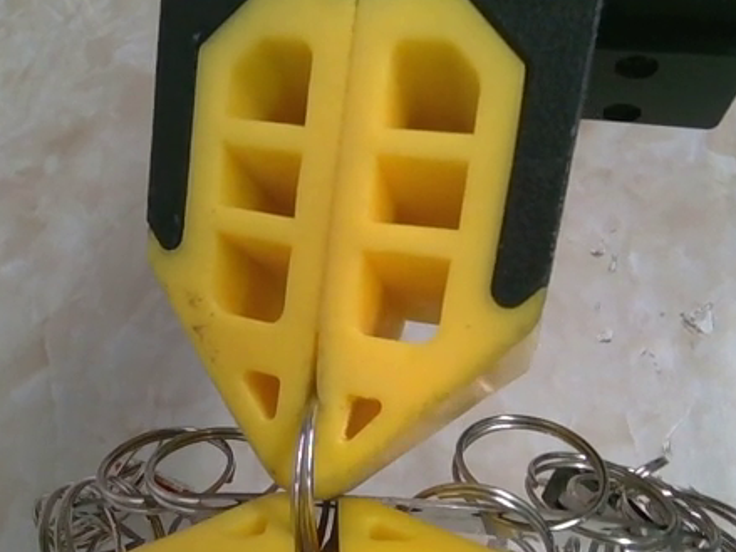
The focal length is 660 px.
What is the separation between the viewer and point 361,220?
7.7 centimetres

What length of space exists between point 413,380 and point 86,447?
1.006ft

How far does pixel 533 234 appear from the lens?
7.2 cm

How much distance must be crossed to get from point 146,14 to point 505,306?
498mm

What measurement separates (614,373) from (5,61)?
1.589ft

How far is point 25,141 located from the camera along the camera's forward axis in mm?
447

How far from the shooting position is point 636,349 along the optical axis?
315 millimetres

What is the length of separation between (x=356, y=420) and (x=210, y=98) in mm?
44

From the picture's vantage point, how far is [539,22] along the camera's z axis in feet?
0.230

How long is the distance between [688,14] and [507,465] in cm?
23.1

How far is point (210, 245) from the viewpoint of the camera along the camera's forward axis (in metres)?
0.082

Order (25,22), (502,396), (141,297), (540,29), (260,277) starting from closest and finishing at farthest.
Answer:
(540,29), (260,277), (502,396), (141,297), (25,22)

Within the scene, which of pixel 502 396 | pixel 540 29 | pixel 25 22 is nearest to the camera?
pixel 540 29

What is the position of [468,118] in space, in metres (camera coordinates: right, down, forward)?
(0.012, -0.019, 0.081)

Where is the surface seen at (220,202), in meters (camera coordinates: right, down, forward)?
(-0.019, -0.009, 0.082)

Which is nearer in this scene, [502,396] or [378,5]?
[378,5]

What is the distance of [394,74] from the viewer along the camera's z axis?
0.251ft

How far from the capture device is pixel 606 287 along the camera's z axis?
33.1cm

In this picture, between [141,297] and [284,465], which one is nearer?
[284,465]

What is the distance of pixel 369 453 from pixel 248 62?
0.050 m

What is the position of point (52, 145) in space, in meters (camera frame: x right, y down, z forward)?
(-0.218, -0.091, 0.441)

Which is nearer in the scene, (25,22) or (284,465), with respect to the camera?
(284,465)

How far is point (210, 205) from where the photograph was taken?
0.268 feet
